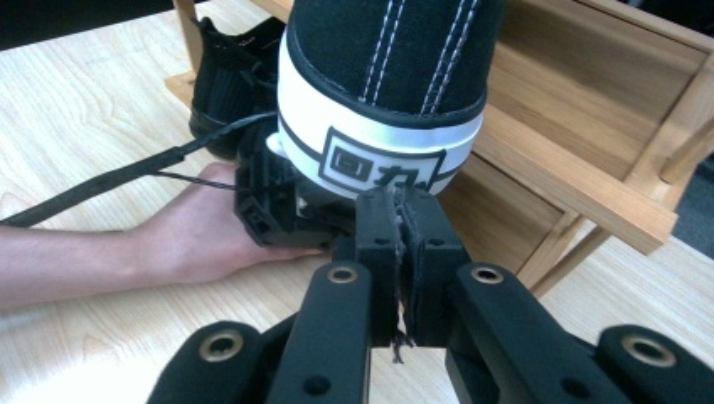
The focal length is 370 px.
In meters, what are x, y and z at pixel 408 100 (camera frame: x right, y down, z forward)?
(0.017, -0.033, 0.120)

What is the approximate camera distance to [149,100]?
0.434 m

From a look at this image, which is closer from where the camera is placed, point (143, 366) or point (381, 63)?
point (381, 63)

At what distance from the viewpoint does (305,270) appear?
1.041 feet

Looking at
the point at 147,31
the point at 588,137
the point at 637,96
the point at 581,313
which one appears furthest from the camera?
the point at 147,31

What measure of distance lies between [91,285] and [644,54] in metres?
0.386

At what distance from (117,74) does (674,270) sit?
666 mm

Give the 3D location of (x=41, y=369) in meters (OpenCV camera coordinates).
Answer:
(-0.215, 0.115, 0.248)

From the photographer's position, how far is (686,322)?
0.328 meters

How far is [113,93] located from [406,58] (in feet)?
1.485

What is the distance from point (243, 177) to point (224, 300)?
112 mm

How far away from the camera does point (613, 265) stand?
1.178 ft

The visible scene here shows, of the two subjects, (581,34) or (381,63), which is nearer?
(381,63)

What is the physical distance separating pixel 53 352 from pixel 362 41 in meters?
0.301

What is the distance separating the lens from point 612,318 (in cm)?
32.2

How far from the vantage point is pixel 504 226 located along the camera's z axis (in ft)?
1.205

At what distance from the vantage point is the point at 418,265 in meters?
0.080

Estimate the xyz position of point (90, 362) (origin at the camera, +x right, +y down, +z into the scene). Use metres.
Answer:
(-0.186, 0.113, 0.254)

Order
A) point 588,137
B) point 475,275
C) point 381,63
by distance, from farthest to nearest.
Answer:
point 588,137 → point 381,63 → point 475,275

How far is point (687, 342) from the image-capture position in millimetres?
317

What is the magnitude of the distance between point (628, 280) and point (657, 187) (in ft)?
0.835

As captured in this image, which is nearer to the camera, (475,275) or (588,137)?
(475,275)

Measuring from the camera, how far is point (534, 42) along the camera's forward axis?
0.763 ft
